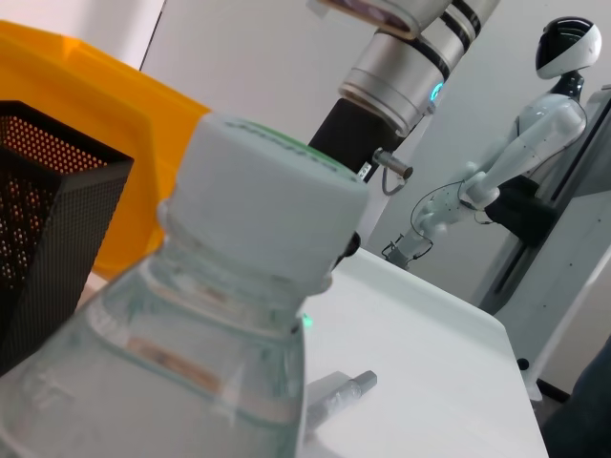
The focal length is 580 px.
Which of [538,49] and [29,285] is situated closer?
[29,285]

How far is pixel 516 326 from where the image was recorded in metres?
1.951

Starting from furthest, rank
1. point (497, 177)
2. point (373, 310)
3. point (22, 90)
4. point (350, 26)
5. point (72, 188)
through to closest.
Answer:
point (497, 177), point (350, 26), point (373, 310), point (22, 90), point (72, 188)

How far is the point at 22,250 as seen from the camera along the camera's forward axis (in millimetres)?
250

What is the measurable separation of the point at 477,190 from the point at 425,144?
651 millimetres

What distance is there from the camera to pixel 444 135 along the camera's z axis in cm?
239.4

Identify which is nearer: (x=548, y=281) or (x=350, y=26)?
(x=350, y=26)

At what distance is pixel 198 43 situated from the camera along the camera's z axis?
808mm

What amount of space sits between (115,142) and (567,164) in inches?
70.82

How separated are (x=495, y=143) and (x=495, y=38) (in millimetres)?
553

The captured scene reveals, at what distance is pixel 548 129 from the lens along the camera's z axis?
5.680ft

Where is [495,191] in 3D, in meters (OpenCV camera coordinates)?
(0.605, -0.124, 1.805)

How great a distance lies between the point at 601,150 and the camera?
1827mm

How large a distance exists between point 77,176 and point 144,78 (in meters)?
0.277

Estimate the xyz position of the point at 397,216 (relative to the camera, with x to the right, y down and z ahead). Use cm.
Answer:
(42.4, -6.6, 250.0)

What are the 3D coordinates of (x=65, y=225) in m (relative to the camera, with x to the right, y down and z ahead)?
(-0.106, -0.003, 0.265)

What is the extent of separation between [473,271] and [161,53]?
1.875 meters

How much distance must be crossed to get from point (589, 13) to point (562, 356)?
1.462m

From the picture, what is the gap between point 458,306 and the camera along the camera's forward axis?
2.381 ft

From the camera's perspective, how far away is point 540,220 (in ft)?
6.199

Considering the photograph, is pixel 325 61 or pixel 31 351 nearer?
pixel 31 351

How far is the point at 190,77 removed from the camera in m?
0.821

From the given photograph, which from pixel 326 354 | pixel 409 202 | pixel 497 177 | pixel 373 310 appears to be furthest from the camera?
pixel 409 202
